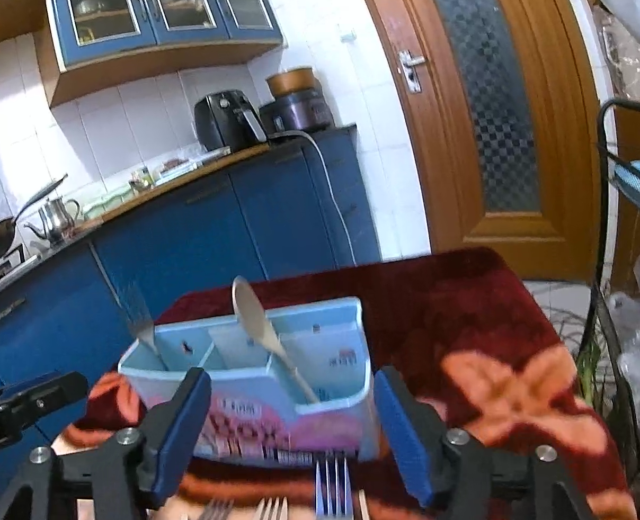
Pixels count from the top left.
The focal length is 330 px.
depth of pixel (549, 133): 0.96 meters
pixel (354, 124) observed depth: 1.45 meters
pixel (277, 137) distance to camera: 1.28 meters
